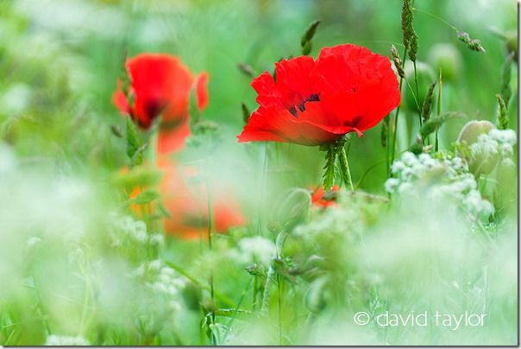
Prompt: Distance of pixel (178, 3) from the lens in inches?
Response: ~52.5 inches

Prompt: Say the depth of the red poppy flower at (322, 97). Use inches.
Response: ~35.8 inches

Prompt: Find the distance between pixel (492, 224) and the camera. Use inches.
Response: ~37.0 inches

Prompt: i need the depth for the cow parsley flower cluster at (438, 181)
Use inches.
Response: ~35.7 inches

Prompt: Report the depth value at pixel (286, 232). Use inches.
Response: ~37.0 inches

